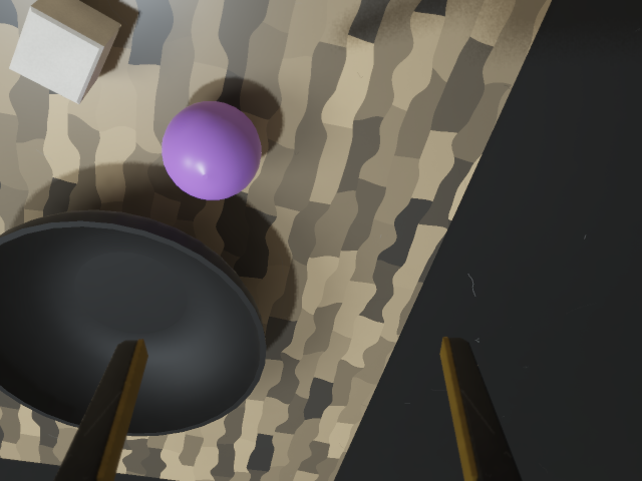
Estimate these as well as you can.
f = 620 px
the bowl seen at x=117, y=301 → the cube seen at x=64, y=46 length (cm) = 15.7
range the spot at x=39, y=36 to the ball seen at x=211, y=150 (cm) = 7.6
the ball seen at x=211, y=150 vs the bowl seen at x=117, y=301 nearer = ball
